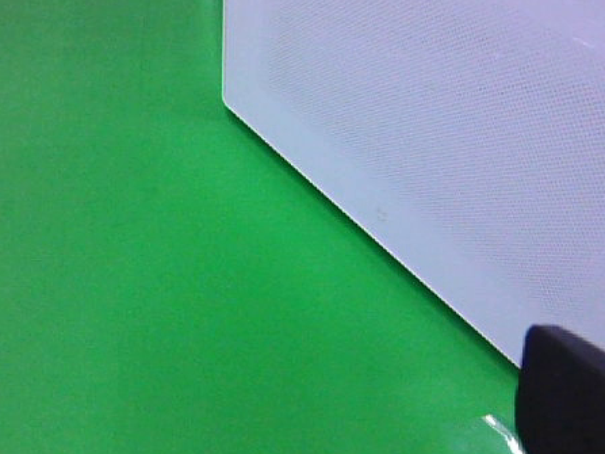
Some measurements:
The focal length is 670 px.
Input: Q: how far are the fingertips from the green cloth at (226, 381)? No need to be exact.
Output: About 26 cm straight-line.
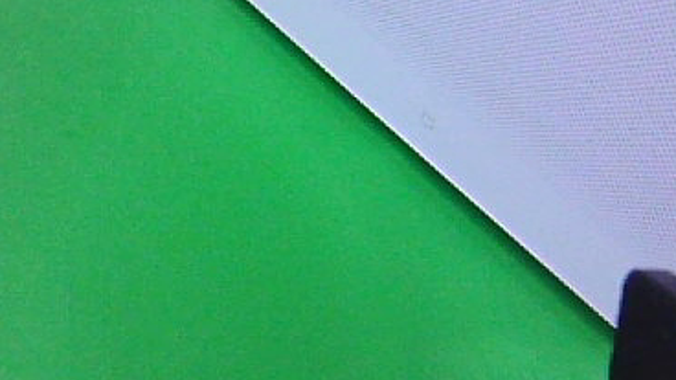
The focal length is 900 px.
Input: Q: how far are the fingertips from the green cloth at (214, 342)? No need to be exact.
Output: About 26 cm straight-line.
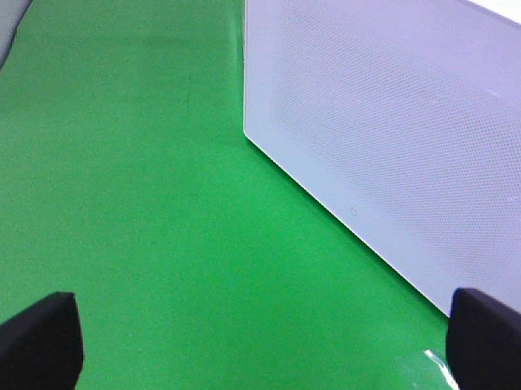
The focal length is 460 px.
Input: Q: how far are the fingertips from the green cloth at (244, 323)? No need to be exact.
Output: About 26 cm straight-line.
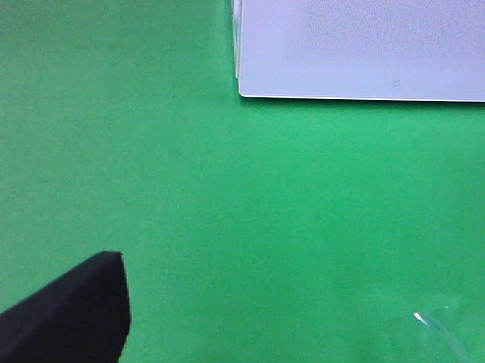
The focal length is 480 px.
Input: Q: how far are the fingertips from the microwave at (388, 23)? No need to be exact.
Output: About 37 cm straight-line.
